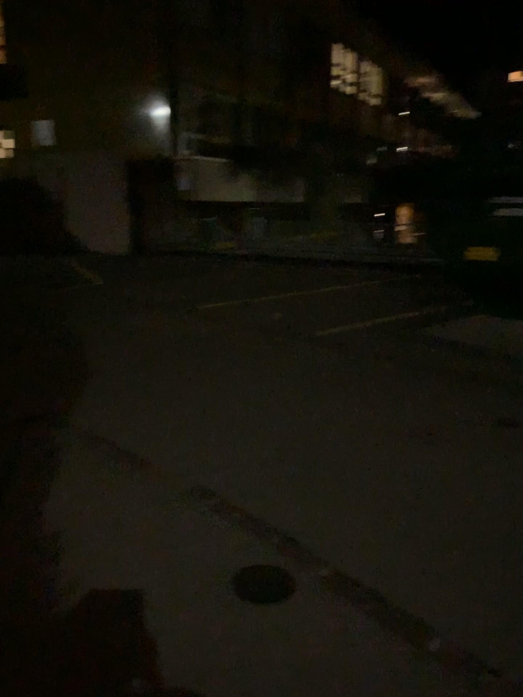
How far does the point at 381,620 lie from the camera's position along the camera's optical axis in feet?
7.42

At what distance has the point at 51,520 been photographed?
2889 millimetres

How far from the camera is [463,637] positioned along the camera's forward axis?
2.19 metres

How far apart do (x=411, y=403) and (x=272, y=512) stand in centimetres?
228

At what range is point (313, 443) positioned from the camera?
3.98 meters

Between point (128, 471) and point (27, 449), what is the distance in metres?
0.80

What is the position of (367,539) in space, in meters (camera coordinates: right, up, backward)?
(0.52, -0.96, -2.82)

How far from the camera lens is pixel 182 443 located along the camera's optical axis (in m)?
3.93

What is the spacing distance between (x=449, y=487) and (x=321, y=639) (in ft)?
5.06

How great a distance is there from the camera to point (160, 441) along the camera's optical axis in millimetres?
3959

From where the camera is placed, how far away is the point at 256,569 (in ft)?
8.40

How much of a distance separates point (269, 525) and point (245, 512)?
0.18 meters

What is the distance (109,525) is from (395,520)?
1.45 metres

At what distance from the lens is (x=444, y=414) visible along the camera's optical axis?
4.68 meters

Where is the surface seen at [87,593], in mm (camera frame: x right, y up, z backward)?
(-693, -1011, -2324)

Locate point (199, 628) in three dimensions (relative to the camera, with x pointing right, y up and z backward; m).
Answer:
(-0.23, -1.07, -2.17)

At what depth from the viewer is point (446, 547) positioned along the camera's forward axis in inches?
109
